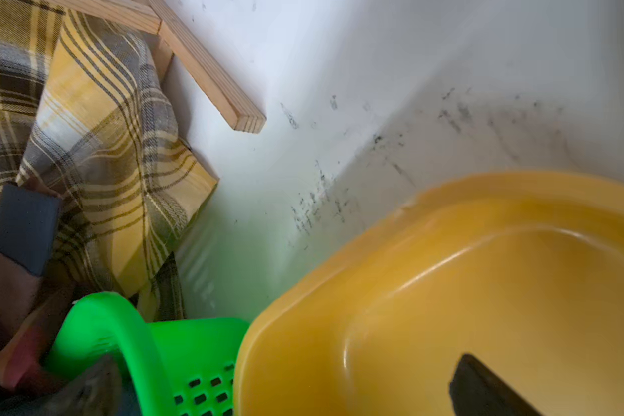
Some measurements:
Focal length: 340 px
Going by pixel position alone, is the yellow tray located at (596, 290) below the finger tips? no
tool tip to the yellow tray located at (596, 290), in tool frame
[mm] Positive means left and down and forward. [-106, -5, +25]
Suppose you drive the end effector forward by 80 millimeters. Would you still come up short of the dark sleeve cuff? yes
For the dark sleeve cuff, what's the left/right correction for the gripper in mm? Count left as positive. +187
